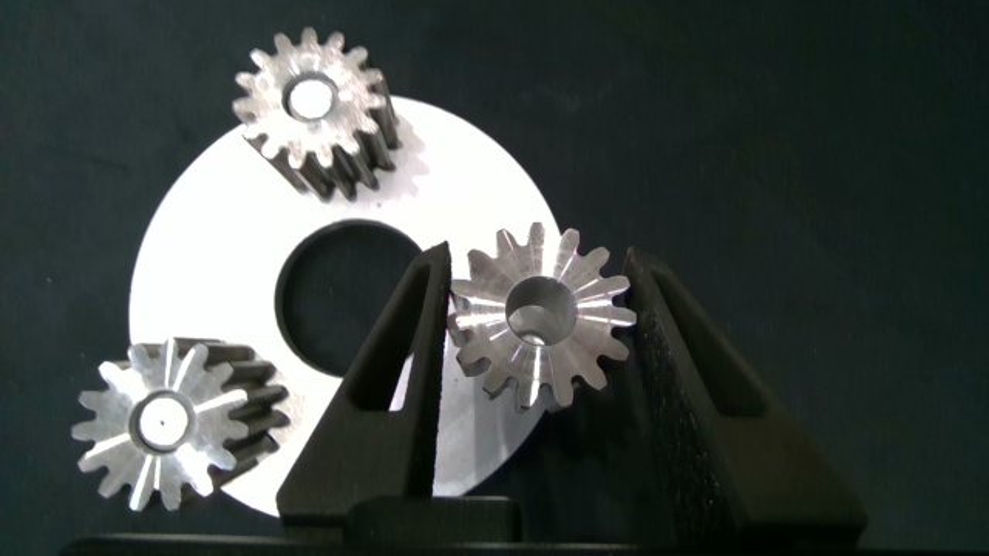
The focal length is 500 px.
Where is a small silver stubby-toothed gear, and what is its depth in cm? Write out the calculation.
Location: (187, 416)
Opposite edges: (134, 345), (215, 485)
Apparent size = √((215 − 134)² + (485 − 345)²) = 162 px
Physical size ≈ 4.0 cm
Depth = focal length × physical size ÷ apparent size = 500 × 4.0 ÷ 162 = 12.3 cm
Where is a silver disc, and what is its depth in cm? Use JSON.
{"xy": [235, 218], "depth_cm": 15.9}
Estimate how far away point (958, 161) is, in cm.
19.0
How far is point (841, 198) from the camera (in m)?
0.18
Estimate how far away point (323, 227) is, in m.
0.16
